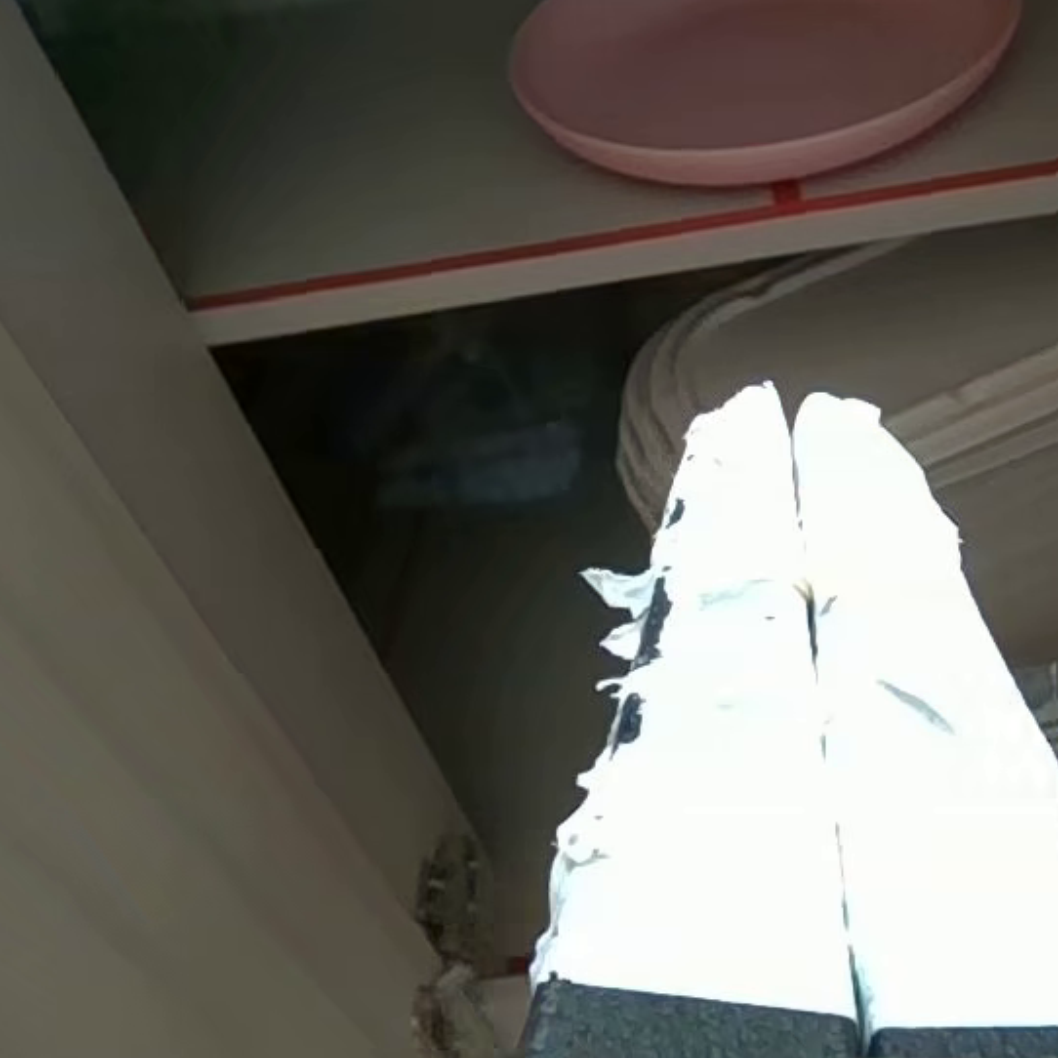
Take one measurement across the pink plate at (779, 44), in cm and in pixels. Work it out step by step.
Actual size ≈ 19.5 cm
Opposite edges: (515, 92), (1020, 1)
Size in pixels = sqrt((1020 - 515)^2 + (92 - 1)^2) = 513 px
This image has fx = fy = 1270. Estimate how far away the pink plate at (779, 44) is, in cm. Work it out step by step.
Distance = focal length * actual size / size in pixels = 1270 * 19.5 / 513 = 48.3 cm
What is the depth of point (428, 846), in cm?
63.2
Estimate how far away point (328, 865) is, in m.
0.513
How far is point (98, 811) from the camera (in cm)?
36.6
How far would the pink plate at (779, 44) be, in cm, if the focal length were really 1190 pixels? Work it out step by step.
Distance = focal length * actual size / size in pixels = 1190 * 19.5 / 513 = 45.2 cm
